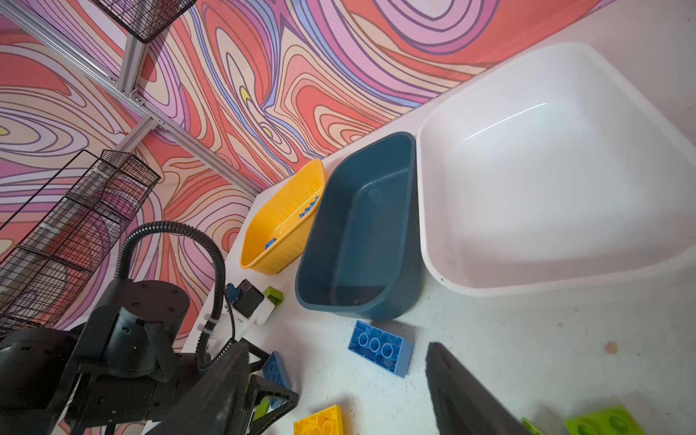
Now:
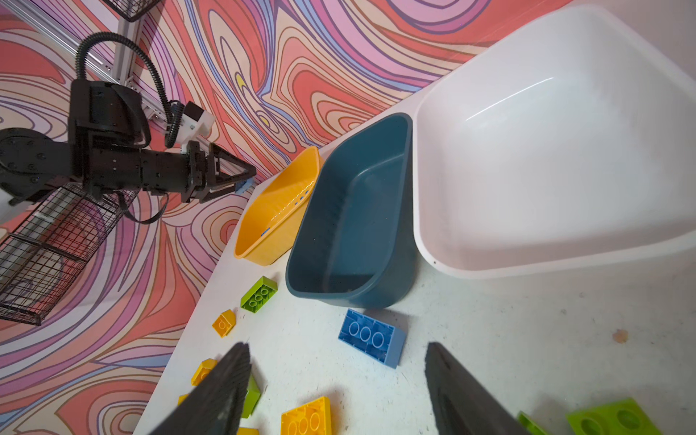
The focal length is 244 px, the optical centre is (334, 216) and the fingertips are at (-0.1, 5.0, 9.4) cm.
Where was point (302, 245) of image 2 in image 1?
[310, 258]
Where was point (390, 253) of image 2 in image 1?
[398, 269]
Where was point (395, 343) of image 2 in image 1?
[404, 353]
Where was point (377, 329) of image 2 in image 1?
[386, 340]
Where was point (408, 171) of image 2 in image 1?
[413, 189]
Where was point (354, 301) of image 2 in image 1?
[363, 313]
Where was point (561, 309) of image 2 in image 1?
[558, 322]
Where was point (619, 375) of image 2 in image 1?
[610, 383]
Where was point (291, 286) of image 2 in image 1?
[302, 299]
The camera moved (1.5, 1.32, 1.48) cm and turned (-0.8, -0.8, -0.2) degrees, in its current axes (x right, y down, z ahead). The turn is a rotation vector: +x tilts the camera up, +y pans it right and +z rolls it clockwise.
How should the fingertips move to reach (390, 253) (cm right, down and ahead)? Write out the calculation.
Same point in image 1: (398, 269)
Lens distortion: small, but non-square pixels can throw off triangulation
Depth ≈ 21.4 cm
Right of the camera ≈ 4.9 cm
Down from the camera ≈ 3.0 cm
From the fingertips = (right, down, depth) - fingertips = (4.9, 3.0, 21.4) - (-0.1, 5.0, 9.4) = (5.0, -2.0, 12.0) cm
Between the fingers? no
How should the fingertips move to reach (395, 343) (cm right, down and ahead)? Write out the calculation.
Same point in image 1: (404, 353)
Lens distortion: small
Corrected for the turn = (404, 353) rotated by (0.8, 0.8, 0.2) degrees = (407, 349)
Disparity in x = 407 - 395 = 12 px
Pixels from centre = 407 - 334 = 73 px
Depth = (focal length · move right - pixels from centre · move ahead) / disparity = (244 · 1.5 - 73 · 1.48) / 12 = (366 - 108.04) / 12 = 257.96 / 12 = 21.5 cm
Right of the camera ≈ 5.5 cm
Down from the camera ≈ 10.5 cm
From the fingertips = (right, down, depth) - fingertips = (5.5, 10.5, 21.5) - (-0.1, 5.0, 9.4) = (5.6, 5.5, 12.1) cm
Between the fingers? no
